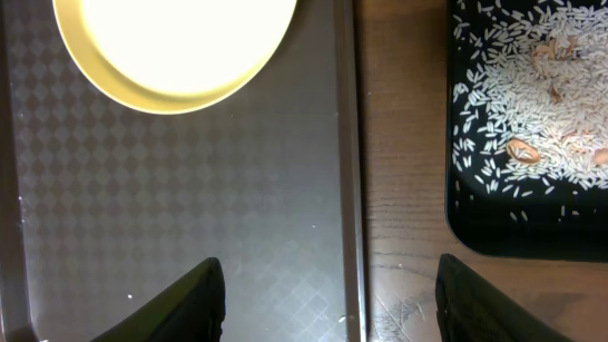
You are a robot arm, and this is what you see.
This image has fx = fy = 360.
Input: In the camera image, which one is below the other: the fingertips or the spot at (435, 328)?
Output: the spot at (435, 328)
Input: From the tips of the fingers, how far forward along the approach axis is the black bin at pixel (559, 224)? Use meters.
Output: 0.111
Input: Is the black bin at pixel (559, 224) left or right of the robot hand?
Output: right
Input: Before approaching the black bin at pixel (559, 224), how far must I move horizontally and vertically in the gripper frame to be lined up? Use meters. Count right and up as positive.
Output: (0.144, -0.058)
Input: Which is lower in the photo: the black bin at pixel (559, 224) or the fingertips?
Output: the fingertips
